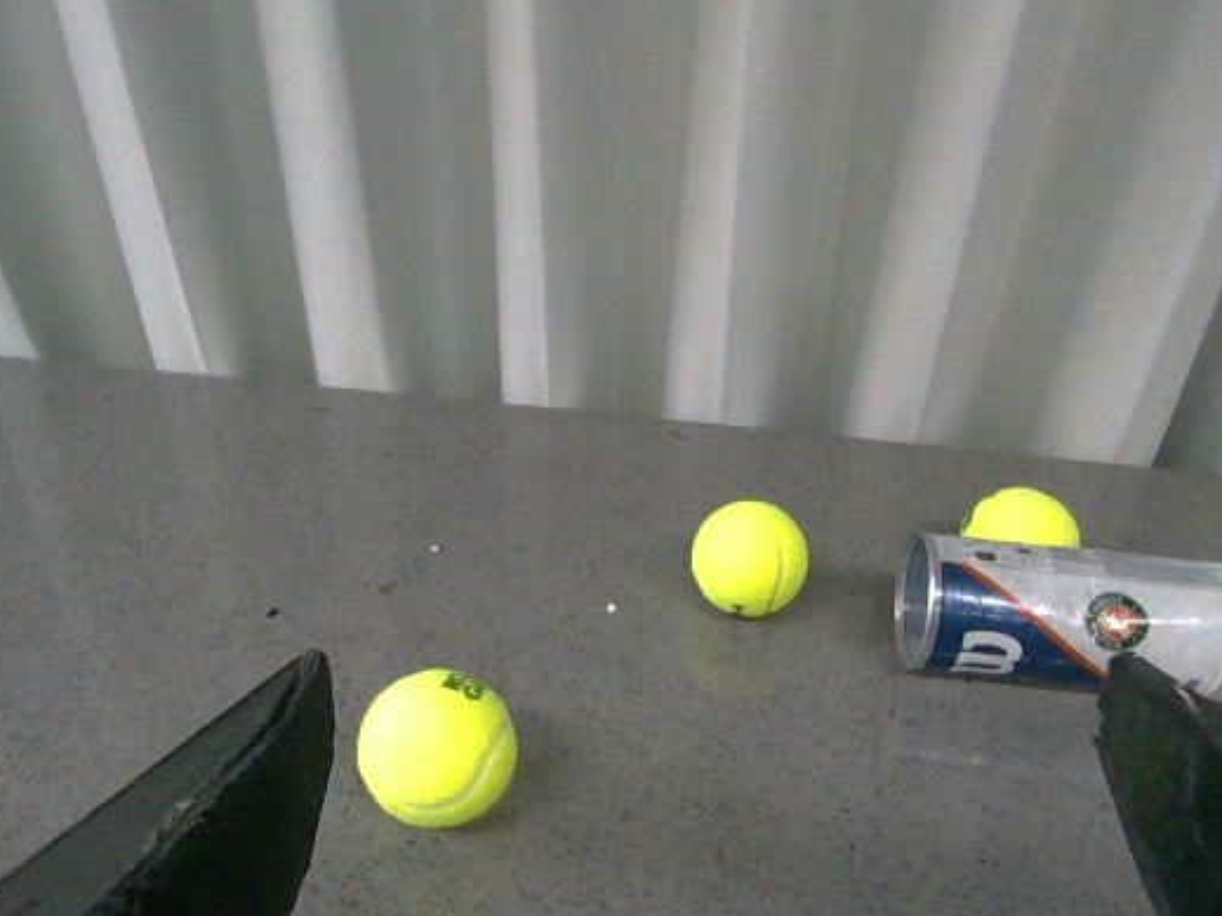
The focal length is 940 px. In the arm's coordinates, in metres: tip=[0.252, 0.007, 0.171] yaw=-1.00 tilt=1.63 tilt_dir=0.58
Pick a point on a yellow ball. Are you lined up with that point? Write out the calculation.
Yellow ball: at (439, 747)
Going straight down, the gripper lands: below the picture
Gap right in the picture ≈ -0.076 m
Gap up in the picture ≈ 0.211 m
Picture right, in the arm's axes = (cos(yaw), sin(yaw)) = (cos(-1.00), sin(-1.00)) = (0.540, -0.841)
Picture up, in the arm's axes = (-sin(yaw), cos(yaw)) = (0.841, 0.540)
Move = gap right × picture right + gap up × picture up = -0.076 × (0.540, -0.841) + 0.211 × (0.841, 0.540) = (0.136, 0.178) m
Goal = tip + move = (0.252, 0.007) + (0.136, 0.178) = (0.388, 0.185) m
Length of the move = √(0.136² + 0.178²) = 0.224 m
Lined up (within 0.02 m)? 0.224 ≥ 0.02, so no
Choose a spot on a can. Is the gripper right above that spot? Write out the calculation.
Can: at (992, 611)
Going straight down, the gripper lands: below the picture
Gap right in the picture ≈ 0.183 m
Gap up in the picture ≈ 0.316 m
Picture right, in the arm's axes = (cos(yaw), sin(yaw)) = (cos(-1.00), sin(-1.00)) = (0.540, -0.841)
Picture up, in the arm's axes = (-sin(yaw), cos(yaw)) = (0.841, 0.540)
Move = gap right × picture right + gap up × picture up = 0.183 × (0.540, -0.841) + 0.316 × (0.841, 0.540) = (0.365, 0.017) m
Goal = tip + move = (0.252, 0.007) + (0.365, 0.017) = (0.617, 0.024) m
Length of the move = √(0.365² + 0.017²) = 0.365 m
Lined up (within 0.02 m)? 0.365 ≥ 0.02, so no
